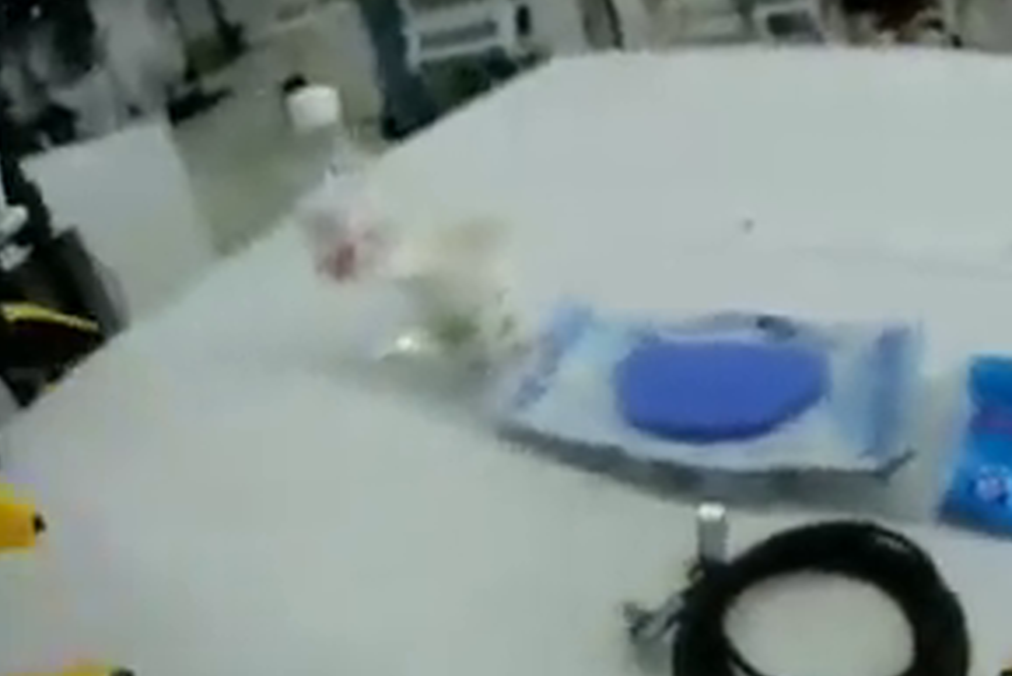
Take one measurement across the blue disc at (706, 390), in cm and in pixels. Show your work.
True size ≈ 10.2 cm
Endpoints: (618, 390), (824, 390)
Size in the image = 824 - 618 = 206 px
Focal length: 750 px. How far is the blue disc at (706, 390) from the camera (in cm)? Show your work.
Distance = focal length · true size / size in the image = 750 · 10.2 / 206 = 37.1 cm
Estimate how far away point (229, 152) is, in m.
4.033
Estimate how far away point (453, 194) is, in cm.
69.9
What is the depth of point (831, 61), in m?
0.871
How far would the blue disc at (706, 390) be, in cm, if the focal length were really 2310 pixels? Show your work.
Distance = focal length · true size / size in the image = 2310 · 10.2 / 206 = 114.4 cm
